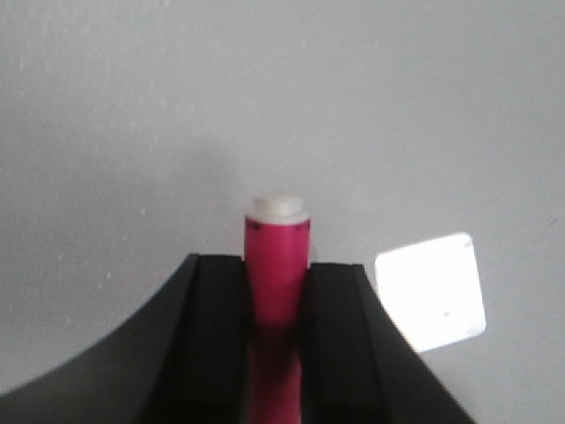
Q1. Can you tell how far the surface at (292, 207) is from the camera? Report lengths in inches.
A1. From the viewpoint of this photo, the surface at (292, 207) is 4.2 inches away.

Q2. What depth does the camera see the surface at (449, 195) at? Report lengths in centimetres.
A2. The estimated depth of the surface at (449, 195) from the camera is 15.2 centimetres.

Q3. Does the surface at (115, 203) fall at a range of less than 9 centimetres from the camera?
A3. no

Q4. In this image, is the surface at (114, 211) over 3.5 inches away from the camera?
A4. yes

